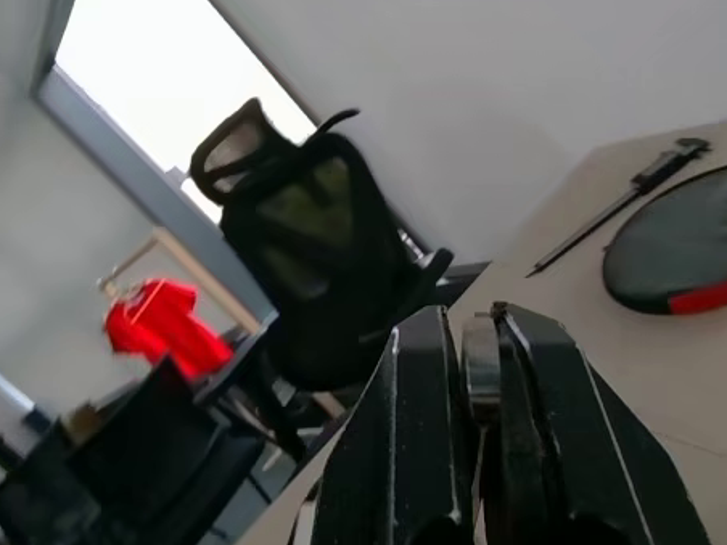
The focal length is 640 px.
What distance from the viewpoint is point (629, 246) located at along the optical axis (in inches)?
21.65

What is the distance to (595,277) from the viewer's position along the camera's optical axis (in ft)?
1.952

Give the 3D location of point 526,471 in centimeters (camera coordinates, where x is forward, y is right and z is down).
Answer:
(6.4, 1.7, 2.0)

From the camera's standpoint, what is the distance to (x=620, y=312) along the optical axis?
1.717ft

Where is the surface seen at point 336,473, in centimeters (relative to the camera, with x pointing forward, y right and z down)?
(6.6, -0.3, 2.1)

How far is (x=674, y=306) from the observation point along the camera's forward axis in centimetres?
45.8

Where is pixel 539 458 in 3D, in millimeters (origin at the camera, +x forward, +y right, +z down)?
(65, 18, 19)

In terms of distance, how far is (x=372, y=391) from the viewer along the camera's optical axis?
79 millimetres

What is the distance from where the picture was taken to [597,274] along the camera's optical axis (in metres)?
0.598

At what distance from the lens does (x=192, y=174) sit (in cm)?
125.8

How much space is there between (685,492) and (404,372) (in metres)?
0.033

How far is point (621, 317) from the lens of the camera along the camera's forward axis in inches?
20.39

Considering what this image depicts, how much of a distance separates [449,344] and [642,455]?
0.028 m

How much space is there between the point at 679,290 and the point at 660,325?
34 mm

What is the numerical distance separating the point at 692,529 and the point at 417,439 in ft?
0.090

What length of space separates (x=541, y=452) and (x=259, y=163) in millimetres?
1188

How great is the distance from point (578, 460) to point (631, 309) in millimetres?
485

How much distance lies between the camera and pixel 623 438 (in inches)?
2.57
